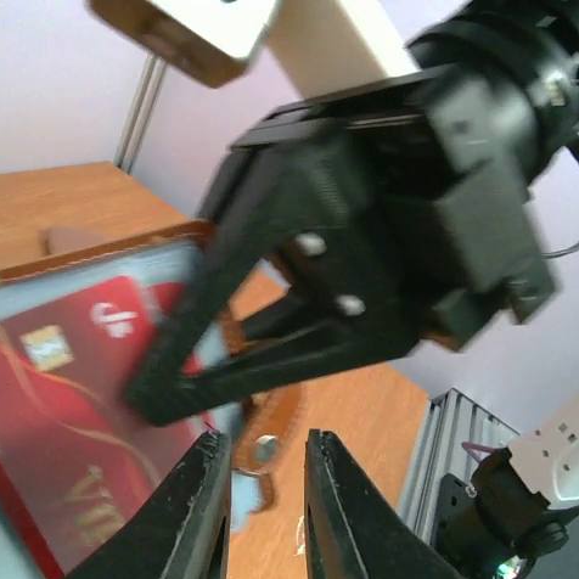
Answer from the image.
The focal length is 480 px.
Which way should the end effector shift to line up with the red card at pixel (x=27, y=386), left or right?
Left.
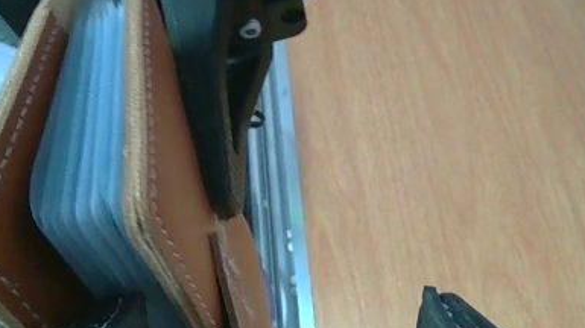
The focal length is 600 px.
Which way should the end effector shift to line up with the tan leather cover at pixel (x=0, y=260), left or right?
Left.
